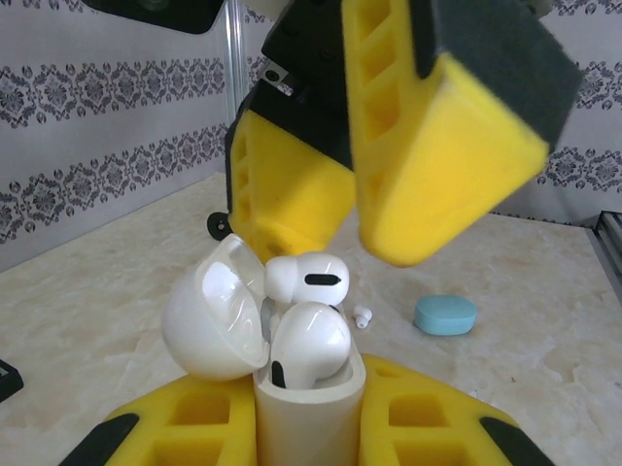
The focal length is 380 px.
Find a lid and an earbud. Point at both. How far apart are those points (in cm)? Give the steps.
Lid: pixel (210, 320), depth ≈ 6.6 cm
Earbud: pixel (312, 342), depth ≈ 7.1 cm
Gap across the image ≈ 1.9 cm
Depth gap = 7.1 − 6.6 = 0.5 cm
Total distance = √(gap across the image² + depth gap²) = √(1.9² + 0.5²) = 2.0 cm
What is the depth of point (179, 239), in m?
0.57
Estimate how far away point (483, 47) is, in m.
0.07
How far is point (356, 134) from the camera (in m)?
0.08
